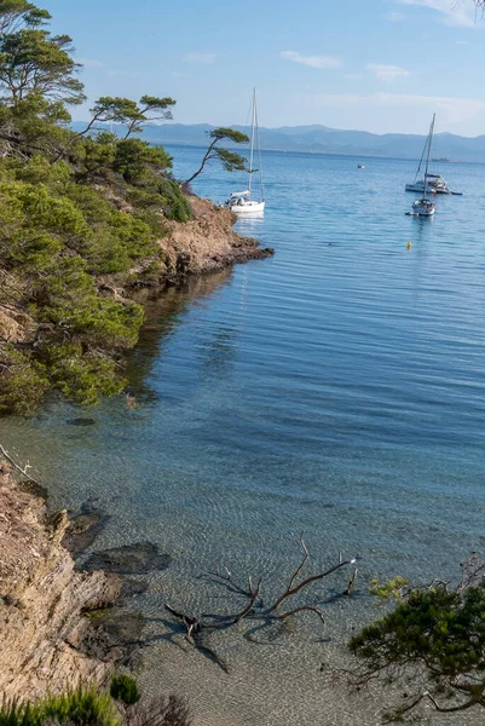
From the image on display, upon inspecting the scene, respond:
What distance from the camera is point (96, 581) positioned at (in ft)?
45.1

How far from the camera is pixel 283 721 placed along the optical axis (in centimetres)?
1137

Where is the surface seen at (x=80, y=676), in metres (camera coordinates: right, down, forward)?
(-2.33, 4.52, 10.60)

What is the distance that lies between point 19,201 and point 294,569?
32.0 ft

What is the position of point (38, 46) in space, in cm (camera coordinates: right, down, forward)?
(-1059, -1639, 3819)

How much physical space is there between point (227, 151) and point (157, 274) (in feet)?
53.1

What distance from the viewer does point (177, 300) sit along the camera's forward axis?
40719mm

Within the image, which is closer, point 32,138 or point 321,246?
point 32,138

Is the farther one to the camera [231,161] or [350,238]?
[350,238]

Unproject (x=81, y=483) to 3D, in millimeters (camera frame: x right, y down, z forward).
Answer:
(-3987, 2983, 18266)

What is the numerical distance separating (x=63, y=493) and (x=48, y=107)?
21714 millimetres

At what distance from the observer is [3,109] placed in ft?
104

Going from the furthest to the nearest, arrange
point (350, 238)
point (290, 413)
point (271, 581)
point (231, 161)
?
1. point (350, 238)
2. point (231, 161)
3. point (290, 413)
4. point (271, 581)

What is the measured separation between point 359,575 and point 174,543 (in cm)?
398

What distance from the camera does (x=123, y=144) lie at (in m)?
41.5

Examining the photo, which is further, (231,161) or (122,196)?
(231,161)

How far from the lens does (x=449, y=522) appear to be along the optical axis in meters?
17.6

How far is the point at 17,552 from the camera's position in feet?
39.5

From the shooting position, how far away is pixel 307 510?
17.8 metres

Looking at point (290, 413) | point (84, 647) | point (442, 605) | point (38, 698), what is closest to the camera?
point (442, 605)

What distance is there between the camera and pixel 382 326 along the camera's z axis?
123 ft

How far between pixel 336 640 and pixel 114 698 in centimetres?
485

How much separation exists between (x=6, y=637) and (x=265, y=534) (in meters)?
7.41
